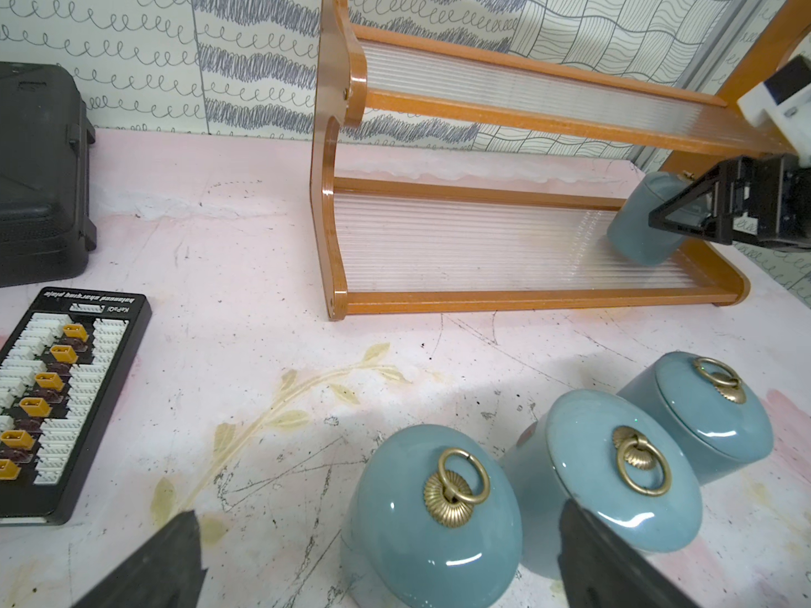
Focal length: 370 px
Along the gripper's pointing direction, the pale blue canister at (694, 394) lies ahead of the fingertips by 0.128m.
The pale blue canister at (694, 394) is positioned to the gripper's right.
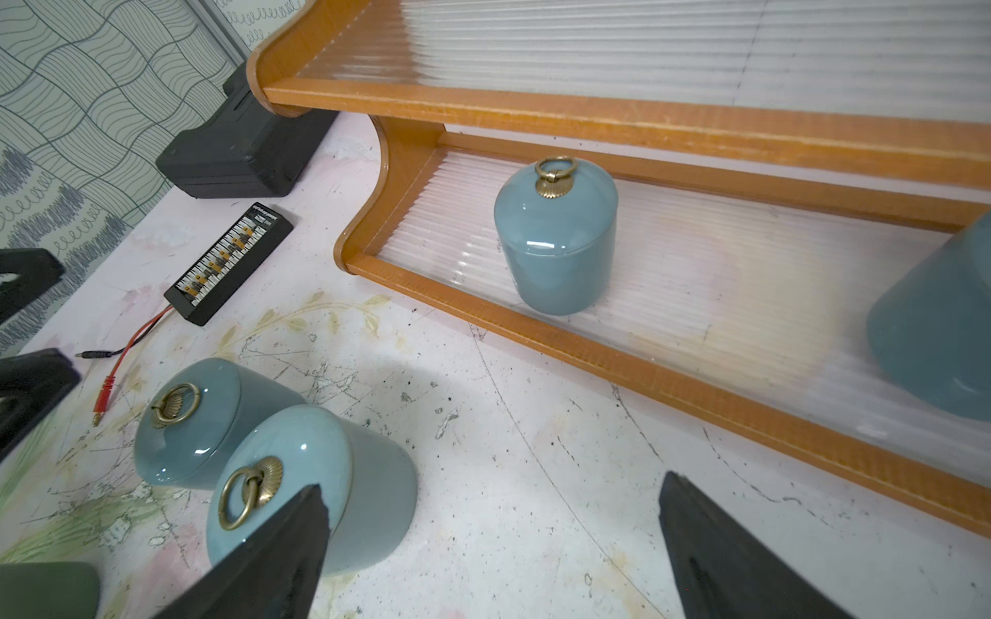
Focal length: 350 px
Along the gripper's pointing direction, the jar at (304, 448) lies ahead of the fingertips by 0.065m.
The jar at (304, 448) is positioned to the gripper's left.
